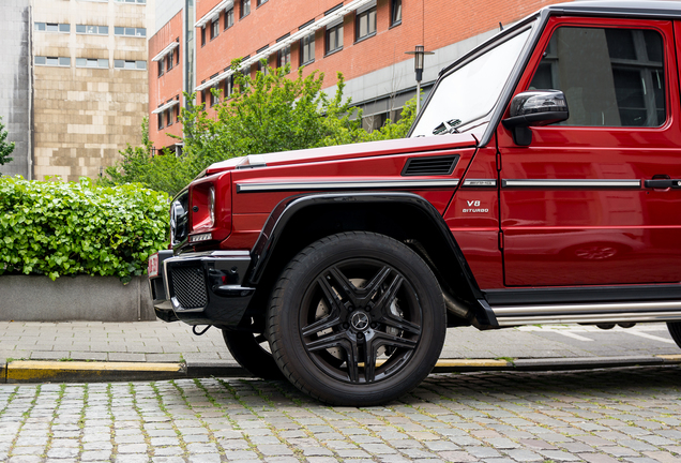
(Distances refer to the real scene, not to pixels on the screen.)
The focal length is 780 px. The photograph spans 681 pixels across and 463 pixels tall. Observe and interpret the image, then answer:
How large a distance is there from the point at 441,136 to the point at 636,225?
1.29 m

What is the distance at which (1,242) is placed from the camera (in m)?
8.09

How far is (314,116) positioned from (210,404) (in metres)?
9.45

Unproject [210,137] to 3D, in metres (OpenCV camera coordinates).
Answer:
(-2.43, -1.75, 14.59)

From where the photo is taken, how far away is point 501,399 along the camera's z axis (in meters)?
4.97

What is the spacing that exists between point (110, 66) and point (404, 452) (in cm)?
7640

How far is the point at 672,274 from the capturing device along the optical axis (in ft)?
15.6

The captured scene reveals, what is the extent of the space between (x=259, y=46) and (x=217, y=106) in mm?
23271

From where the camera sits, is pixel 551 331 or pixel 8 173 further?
pixel 8 173

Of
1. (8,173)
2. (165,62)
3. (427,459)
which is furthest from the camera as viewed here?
(8,173)

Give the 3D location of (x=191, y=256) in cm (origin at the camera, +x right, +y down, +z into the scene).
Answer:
(-84, 14, 437)

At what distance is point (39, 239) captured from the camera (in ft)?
26.8

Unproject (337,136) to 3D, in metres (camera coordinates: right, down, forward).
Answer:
(-0.05, -1.69, 13.90)

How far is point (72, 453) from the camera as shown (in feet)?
11.7

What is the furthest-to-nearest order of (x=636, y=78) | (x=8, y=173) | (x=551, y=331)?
(x=8, y=173) → (x=551, y=331) → (x=636, y=78)

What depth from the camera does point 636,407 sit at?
15.3 feet

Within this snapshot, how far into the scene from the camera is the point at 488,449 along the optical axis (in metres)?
3.60

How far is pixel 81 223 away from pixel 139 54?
71341mm

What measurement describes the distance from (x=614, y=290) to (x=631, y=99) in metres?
1.22

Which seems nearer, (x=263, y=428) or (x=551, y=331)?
(x=263, y=428)

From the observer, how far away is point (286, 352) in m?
4.27

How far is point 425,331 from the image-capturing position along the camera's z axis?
4.43 meters

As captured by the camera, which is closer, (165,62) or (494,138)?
(494,138)
